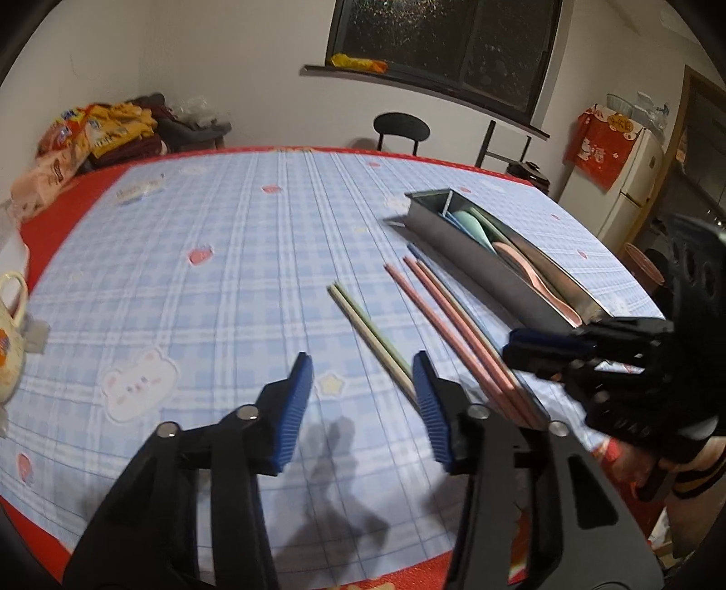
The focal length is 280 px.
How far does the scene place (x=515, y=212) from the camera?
18.71 inches

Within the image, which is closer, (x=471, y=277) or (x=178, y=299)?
(x=178, y=299)

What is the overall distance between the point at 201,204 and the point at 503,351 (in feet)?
1.178

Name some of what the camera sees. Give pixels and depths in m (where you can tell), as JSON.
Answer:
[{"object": "cream mug", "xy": [9, 336]}, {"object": "black chair", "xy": [402, 129], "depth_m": 1.045}, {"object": "metal tray", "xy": [477, 258], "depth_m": 0.265}, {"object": "white fridge", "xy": [630, 181]}, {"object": "pink spoon", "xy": [521, 263], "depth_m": 0.277}]

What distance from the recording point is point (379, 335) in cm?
20.6

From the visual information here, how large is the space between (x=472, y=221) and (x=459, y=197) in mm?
48

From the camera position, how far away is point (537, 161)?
1.525 meters

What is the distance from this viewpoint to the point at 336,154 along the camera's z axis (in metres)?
0.509

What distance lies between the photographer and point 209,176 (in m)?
0.367

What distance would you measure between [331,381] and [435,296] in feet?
0.413

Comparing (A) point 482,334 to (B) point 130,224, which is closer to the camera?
(A) point 482,334

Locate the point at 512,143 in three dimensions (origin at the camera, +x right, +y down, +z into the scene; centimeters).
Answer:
(94.6, -93.2, 139.6)

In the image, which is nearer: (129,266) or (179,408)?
(179,408)

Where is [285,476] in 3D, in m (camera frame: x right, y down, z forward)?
(-0.042, 0.101, 0.124)

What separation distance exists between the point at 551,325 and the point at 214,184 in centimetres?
45.6

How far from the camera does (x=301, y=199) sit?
344mm

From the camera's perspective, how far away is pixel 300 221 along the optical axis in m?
0.303

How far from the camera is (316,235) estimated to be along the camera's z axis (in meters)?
0.288
